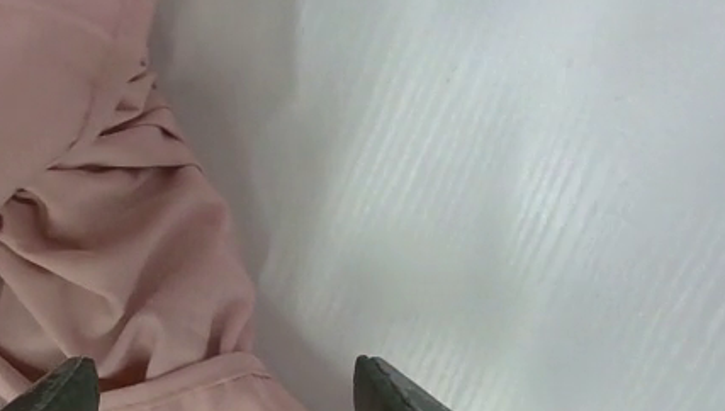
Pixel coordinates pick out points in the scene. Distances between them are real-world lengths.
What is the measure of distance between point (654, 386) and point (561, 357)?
0.028m

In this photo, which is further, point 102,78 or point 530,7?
point 530,7

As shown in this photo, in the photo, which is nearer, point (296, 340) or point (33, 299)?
point (33, 299)

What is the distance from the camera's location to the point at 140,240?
7.58 inches

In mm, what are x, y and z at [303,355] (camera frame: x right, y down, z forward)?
(-20, 50, 242)

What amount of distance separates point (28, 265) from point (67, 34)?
0.202ft

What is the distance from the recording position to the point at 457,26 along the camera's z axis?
0.729ft

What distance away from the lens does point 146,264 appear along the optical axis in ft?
0.641

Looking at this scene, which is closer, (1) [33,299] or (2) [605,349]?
(1) [33,299]

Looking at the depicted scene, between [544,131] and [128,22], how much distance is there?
0.119 meters

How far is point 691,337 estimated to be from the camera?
0.751 ft

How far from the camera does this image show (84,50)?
177 mm

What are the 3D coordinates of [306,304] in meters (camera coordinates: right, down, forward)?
(-0.019, 0.032, 0.239)

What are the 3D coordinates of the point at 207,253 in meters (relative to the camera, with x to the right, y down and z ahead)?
(-0.044, 0.013, 0.203)

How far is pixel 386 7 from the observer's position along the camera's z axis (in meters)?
0.223

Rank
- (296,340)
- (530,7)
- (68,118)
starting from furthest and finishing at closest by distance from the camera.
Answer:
(296,340) → (530,7) → (68,118)

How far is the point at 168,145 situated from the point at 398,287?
85mm

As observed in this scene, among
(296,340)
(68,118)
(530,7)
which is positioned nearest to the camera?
(68,118)

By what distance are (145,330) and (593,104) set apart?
5.49 inches

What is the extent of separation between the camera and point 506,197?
22.8cm

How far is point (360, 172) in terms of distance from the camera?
23.1 centimetres

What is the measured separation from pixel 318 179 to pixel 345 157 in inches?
0.43

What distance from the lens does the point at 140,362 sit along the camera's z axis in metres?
0.196
